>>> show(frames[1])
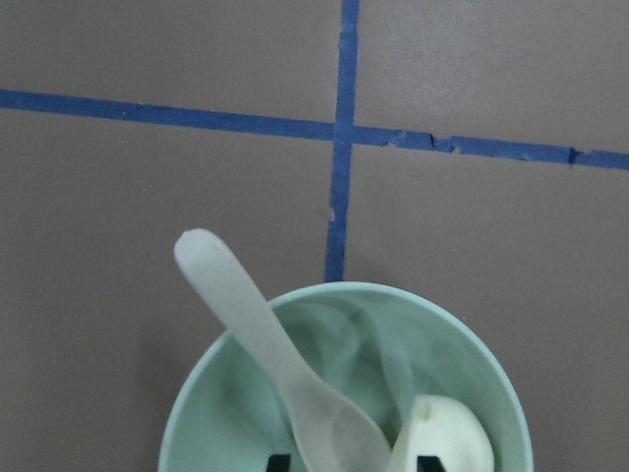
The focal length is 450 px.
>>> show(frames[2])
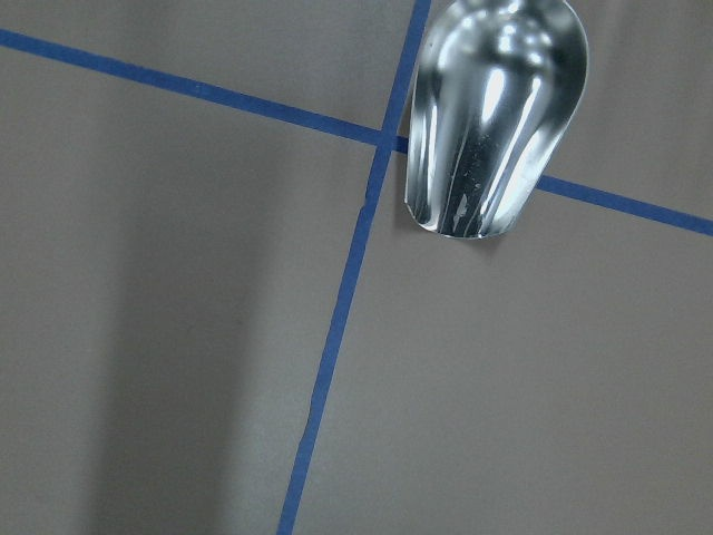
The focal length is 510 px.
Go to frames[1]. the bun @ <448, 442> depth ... 7.2 inches
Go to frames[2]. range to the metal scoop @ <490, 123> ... 12.2 inches
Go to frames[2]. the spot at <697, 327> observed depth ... 13.8 inches
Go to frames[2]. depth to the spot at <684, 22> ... 13.1 inches
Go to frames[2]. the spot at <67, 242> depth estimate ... 12.8 inches
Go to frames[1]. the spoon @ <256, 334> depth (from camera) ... 6.8 inches
